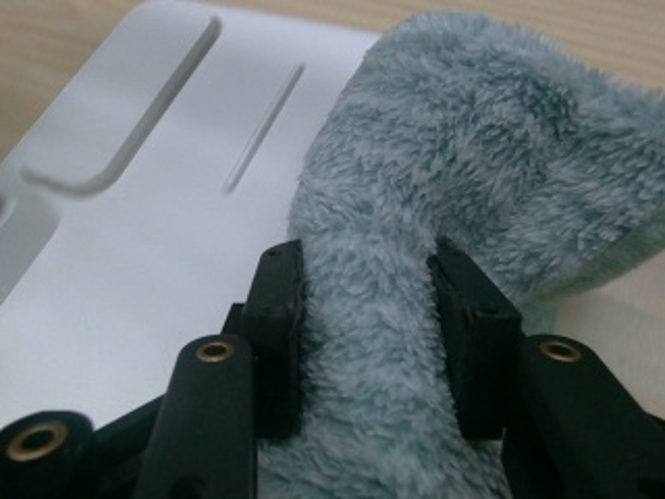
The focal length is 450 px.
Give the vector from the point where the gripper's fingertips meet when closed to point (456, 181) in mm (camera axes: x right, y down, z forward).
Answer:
(20, -23, -18)

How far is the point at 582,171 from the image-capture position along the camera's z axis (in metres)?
0.094

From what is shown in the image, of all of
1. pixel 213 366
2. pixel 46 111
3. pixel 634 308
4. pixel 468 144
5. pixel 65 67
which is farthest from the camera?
pixel 65 67

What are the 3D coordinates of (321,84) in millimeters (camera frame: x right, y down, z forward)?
(-4, -63, 171)

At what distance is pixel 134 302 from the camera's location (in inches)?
5.34

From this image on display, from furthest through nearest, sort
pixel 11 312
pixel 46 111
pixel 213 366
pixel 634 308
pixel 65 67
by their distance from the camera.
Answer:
pixel 65 67
pixel 46 111
pixel 11 312
pixel 634 308
pixel 213 366

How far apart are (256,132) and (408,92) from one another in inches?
3.06

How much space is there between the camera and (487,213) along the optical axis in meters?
0.097

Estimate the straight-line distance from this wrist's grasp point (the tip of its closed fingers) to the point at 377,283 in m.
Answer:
0.031

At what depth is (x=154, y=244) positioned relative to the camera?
0.143 m

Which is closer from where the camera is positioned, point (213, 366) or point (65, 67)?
point (213, 366)

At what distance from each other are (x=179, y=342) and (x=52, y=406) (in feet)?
0.131

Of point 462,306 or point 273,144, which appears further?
point 273,144

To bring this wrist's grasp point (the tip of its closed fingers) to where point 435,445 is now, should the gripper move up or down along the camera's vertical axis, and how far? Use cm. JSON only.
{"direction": "down", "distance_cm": 2.2}

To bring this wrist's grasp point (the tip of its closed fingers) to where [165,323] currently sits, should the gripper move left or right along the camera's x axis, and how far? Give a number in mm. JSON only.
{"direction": "left", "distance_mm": 55}

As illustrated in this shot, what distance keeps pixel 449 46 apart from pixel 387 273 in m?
0.053

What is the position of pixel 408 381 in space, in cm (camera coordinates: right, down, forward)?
(1.2, 2.1, 7.3)

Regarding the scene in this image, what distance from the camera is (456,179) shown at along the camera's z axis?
3.73 inches

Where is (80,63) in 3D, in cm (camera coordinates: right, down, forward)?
(-11.4, -8.4, 20.0)

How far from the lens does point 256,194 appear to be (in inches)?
5.80

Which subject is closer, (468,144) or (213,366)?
(213,366)

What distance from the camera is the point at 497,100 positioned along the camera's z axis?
9.4cm

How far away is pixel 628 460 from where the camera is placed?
50mm

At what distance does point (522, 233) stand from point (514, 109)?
2.6 centimetres

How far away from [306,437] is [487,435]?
0.029 meters

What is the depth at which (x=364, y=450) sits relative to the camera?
6.9 centimetres

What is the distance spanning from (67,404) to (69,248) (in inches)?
2.04
